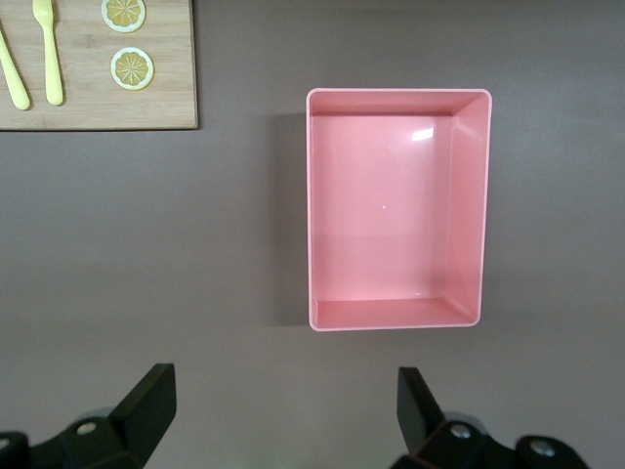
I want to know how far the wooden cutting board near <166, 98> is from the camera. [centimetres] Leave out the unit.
55
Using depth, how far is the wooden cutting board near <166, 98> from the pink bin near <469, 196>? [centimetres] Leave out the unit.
47
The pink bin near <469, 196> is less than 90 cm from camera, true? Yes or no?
Yes.
